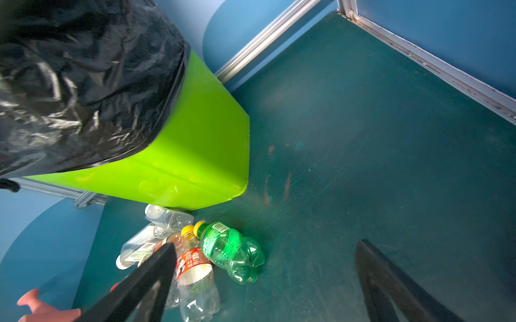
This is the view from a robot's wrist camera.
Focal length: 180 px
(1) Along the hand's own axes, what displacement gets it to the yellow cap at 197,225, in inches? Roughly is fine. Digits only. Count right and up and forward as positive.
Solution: (-5, -8, 8)
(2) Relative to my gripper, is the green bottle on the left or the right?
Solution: left
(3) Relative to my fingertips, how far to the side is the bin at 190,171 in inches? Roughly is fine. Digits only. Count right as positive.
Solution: -4
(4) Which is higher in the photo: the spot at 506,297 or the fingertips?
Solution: the fingertips
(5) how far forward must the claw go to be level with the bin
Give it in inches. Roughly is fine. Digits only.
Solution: 7
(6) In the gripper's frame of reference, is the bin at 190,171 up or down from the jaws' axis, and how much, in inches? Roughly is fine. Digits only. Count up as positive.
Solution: -3
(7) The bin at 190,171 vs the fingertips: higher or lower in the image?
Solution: higher
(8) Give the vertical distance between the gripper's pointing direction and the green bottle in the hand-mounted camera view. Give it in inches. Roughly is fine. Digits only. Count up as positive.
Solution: -7
